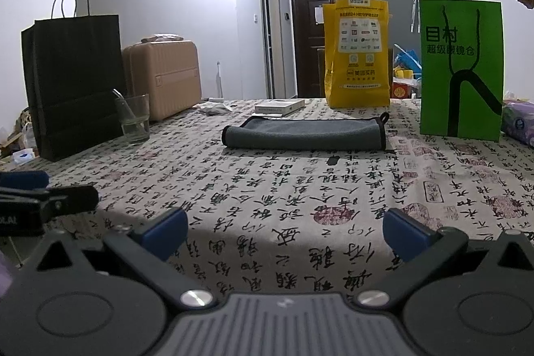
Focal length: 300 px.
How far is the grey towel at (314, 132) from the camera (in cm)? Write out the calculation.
Real size ≈ 28.7 cm
Opposite edges: (221, 135), (384, 131)
Apparent size = sqrt((384 - 221)^2 + (135 - 131)^2) = 163 px
Distance from the camera = focal length * real size / apparent size = 300 * 28.7 / 163 = 52.8 cm
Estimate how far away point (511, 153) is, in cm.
41.5
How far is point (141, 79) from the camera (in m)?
0.751
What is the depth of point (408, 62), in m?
2.734
